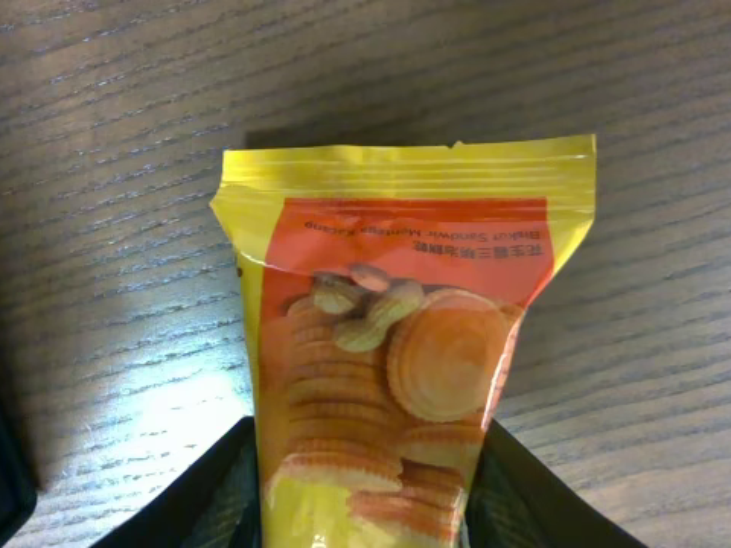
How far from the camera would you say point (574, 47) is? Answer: 9.8 cm
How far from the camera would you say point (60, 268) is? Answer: 10.4 cm
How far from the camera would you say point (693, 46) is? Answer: 9.8 cm
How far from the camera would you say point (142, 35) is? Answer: 9.7 cm
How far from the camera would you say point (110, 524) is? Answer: 11.3 cm
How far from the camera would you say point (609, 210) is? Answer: 10.3 cm
